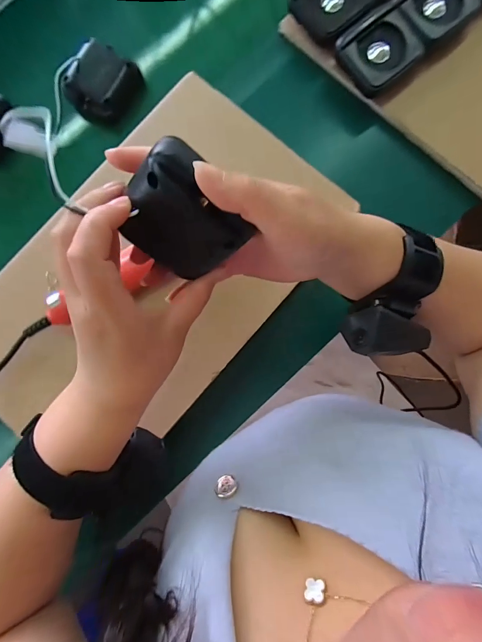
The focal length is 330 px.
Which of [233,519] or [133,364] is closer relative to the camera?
[133,364]

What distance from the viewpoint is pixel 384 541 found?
18.0 centimetres

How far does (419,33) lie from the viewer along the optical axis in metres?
0.323

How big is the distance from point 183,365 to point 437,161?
0.342m

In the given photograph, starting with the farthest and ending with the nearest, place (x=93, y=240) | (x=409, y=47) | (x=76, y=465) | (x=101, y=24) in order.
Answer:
1. (x=101, y=24)
2. (x=409, y=47)
3. (x=76, y=465)
4. (x=93, y=240)

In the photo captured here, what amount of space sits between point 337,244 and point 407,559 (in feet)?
0.564

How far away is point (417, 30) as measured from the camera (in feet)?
1.062

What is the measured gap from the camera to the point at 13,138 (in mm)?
192

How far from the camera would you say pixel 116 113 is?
368 mm

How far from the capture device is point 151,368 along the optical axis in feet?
0.690

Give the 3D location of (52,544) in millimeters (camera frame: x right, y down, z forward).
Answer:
(-133, 157, 231)

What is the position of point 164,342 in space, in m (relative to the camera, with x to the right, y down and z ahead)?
(-0.048, 0.014, 0.207)

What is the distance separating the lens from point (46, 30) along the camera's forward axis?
0.680 m

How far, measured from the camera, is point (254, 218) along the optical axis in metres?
0.166

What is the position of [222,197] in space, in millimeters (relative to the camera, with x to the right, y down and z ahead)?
(-9, -60, 158)

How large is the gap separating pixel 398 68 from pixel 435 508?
39.1 cm

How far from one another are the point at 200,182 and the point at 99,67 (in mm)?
318

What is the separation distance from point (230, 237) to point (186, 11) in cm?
91.5

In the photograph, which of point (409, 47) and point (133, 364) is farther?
point (409, 47)

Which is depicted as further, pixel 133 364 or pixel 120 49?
pixel 120 49

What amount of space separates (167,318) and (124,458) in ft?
0.402

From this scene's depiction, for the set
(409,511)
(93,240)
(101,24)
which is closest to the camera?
(93,240)

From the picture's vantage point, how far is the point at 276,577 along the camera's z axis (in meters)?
0.198
